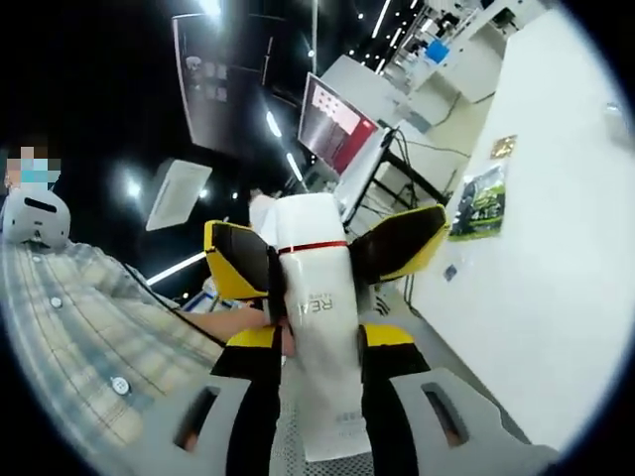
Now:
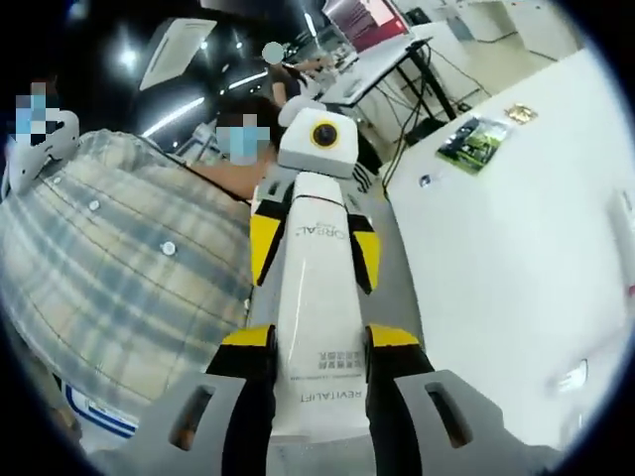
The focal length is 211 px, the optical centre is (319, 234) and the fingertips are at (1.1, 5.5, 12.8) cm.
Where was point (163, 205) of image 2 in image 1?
[128, 335]
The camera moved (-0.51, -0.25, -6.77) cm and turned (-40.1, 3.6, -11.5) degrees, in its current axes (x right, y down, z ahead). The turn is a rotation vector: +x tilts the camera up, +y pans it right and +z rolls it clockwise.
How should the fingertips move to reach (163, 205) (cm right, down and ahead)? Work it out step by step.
In image 1: (128, 335)
Lens distortion: too large to triangulate
Depth by eye ≈ 18.5 cm
Right of the camera ≈ -17.3 cm
Down from the camera ≈ -3.2 cm
From the fingertips = (right, down, depth) − fingertips = (-17.3, -3.2, 18.5) − (1.1, 5.5, 12.8) = (-18.4, -8.7, 5.7) cm
Between the fingers? no
